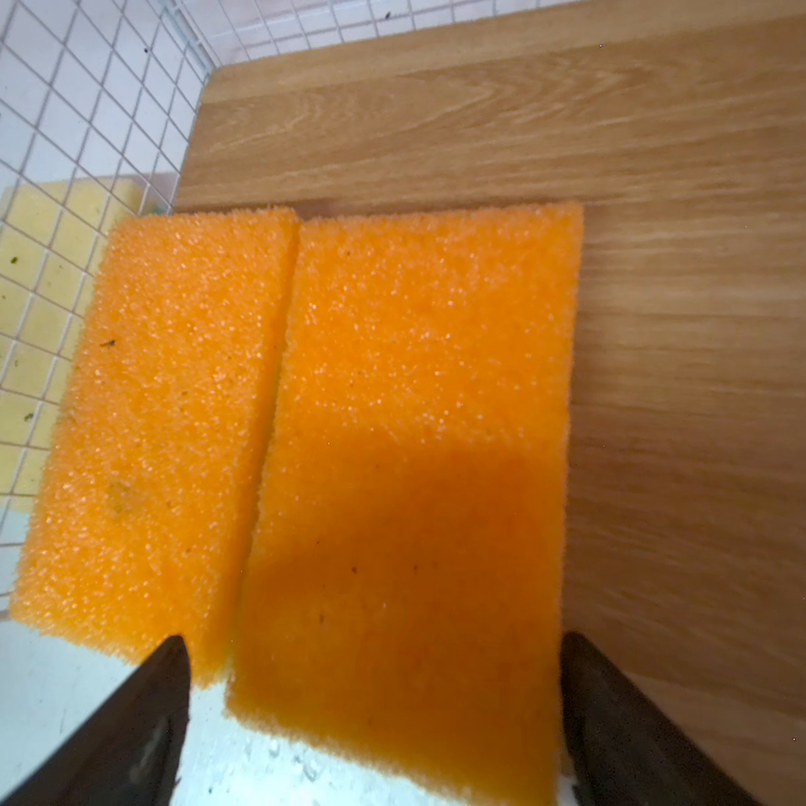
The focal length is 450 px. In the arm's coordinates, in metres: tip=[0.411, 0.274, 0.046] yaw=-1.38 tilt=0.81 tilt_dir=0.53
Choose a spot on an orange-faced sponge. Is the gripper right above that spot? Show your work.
Orange-faced sponge: pixel (398, 633)
Going straight down, the gripper lands at: (360, 658)
Gap right in the picture ≈ 0.009 m
Gap up in the picture ≈ 0.004 m
Picture right, in the arm's axes = (cos(yaw), sin(yaw)) = (cos(-1.38), sin(-1.38)) = (0.190, -0.982)
Picture up, in the arm's axes = (-sin(yaw), cos(yaw)) = (0.982, 0.190)
Move = gap right × picture right + gap up × picture up = 0.009 × (0.190, -0.982) + 0.004 × (0.982, 0.190) = (0.006, -0.008) m
New position = tip + move = (0.411, 0.274) + (0.006, -0.008) = (0.417, 0.266) m
Distance to move = √(0.006² + (-0.008)²) = 0.010 m
Lined up (within 0.02 m)? 0.010 < 0.02, so yes
